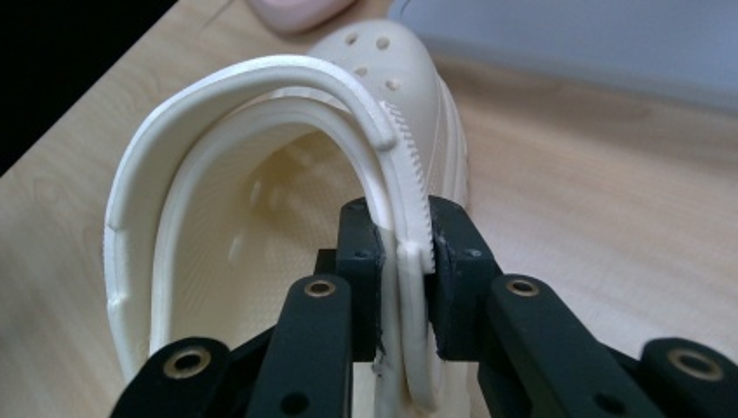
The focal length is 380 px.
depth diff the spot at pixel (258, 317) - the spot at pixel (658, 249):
3 cm
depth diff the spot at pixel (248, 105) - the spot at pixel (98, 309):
-12 cm
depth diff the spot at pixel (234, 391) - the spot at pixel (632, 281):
-9 cm
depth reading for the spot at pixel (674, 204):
16 cm
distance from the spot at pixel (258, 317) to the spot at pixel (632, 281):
17 cm
